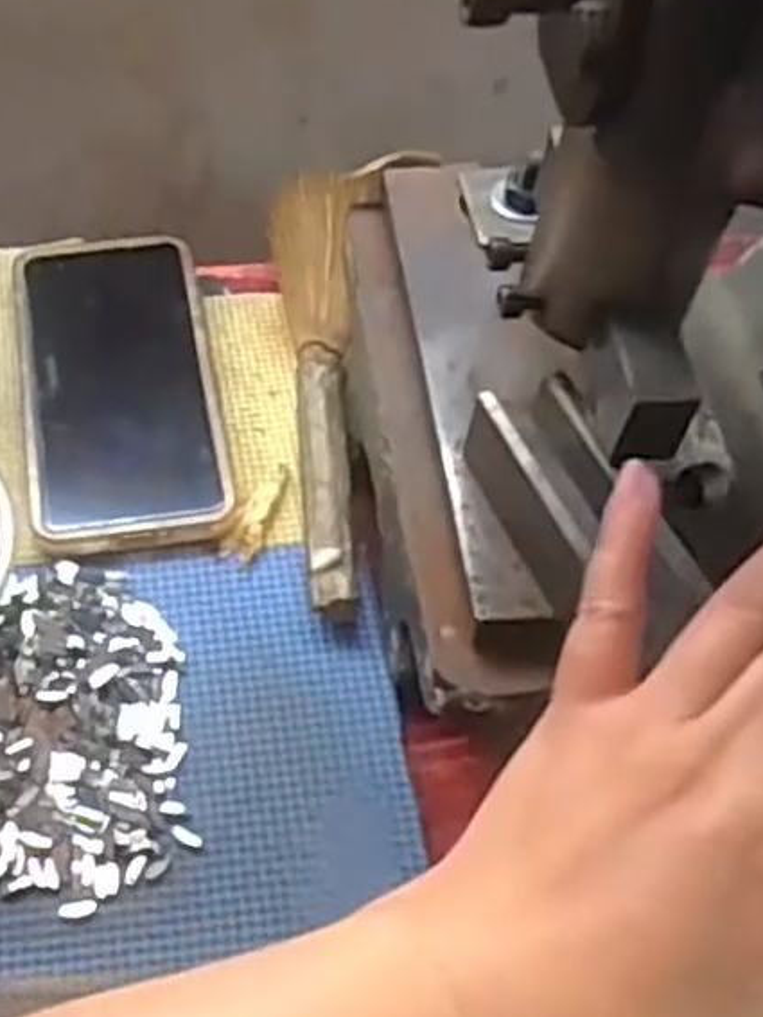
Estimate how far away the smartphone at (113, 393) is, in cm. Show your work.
Edge pixels: (130, 238), (130, 541)
Real size parallel to the image plane ≈ 12.1 cm
Size in the image = 541 - 238 = 303 px
Focal length ≈ 1150 px
Depth = focal length · real size / size in the image = 1150 · 12.1 / 303 = 45.9 cm
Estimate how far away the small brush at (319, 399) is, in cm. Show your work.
Edge pixels: (322, 174), (319, 615)
Real size parallel to the image plane ≈ 17.6 cm
Size in the image = √((322 - 319)² + (615 - 174)²) = 441 px
Depth = focal length · real size / size in the image = 1150 · 17.6 / 441 = 45.9 cm
